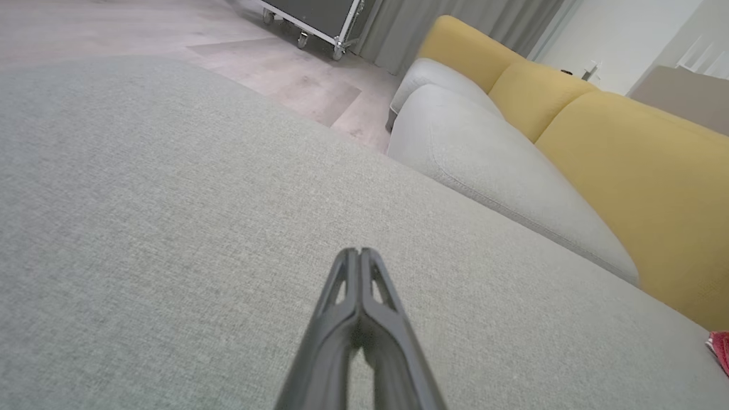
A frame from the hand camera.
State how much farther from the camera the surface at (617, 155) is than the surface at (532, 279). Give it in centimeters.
by 74.6cm

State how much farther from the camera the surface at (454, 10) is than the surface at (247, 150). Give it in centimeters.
by 296.6cm

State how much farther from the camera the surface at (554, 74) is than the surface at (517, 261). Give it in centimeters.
by 149.4cm

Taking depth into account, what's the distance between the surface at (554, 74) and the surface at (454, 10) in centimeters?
~179.4cm

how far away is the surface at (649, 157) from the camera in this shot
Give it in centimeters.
About 95.7cm.

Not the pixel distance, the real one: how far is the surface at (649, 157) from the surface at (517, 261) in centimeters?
Close to 89.0cm.

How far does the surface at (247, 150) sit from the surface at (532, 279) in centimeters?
Close to 28.8cm.

